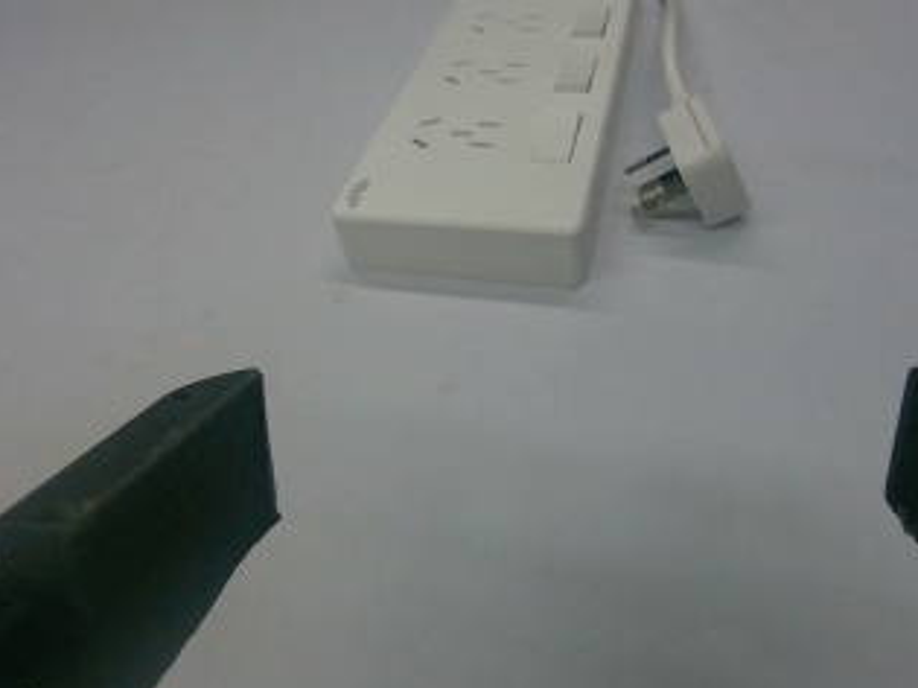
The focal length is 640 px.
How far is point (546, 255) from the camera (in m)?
0.204
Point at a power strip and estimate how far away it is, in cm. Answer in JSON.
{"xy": [470, 199], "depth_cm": 21.0}
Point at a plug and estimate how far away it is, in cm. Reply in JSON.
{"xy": [706, 179], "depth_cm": 20.4}
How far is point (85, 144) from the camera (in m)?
0.305
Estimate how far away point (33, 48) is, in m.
0.383
